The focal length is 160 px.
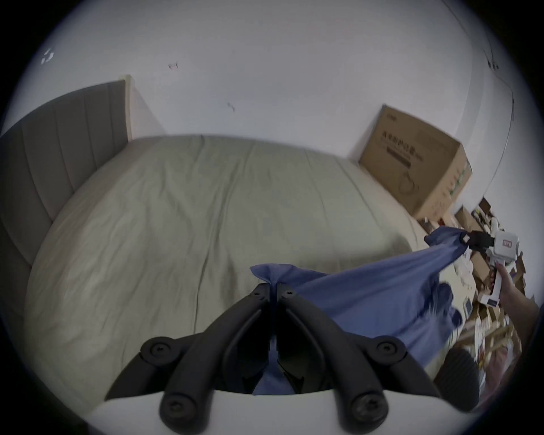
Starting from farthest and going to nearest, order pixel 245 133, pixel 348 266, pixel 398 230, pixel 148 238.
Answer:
pixel 245 133 → pixel 398 230 → pixel 348 266 → pixel 148 238

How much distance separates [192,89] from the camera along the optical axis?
57.0 cm

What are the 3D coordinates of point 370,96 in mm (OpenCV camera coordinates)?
(623, -773, 706)

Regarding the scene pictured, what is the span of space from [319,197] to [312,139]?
57.1cm

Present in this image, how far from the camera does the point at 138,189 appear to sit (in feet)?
1.168

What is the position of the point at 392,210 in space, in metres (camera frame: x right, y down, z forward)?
(0.573, -0.035, 0.630)

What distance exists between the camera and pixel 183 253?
269mm

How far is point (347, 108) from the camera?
2.520 ft

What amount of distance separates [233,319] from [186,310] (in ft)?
0.664

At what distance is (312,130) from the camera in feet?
2.809

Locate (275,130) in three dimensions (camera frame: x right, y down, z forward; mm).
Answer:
(20, -496, 829)

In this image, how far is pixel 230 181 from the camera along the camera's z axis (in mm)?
469

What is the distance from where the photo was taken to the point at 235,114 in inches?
28.37

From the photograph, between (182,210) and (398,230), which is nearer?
(182,210)

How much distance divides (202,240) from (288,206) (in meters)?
0.245

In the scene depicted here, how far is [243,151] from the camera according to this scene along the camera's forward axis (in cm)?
66.1

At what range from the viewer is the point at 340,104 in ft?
2.445

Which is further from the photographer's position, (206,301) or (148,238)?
(148,238)

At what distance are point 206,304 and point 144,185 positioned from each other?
388 millimetres

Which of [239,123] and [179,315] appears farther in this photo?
[239,123]

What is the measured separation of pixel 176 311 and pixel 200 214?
219 millimetres

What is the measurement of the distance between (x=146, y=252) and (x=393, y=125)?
4.099 feet

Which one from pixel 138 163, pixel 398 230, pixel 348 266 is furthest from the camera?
pixel 398 230
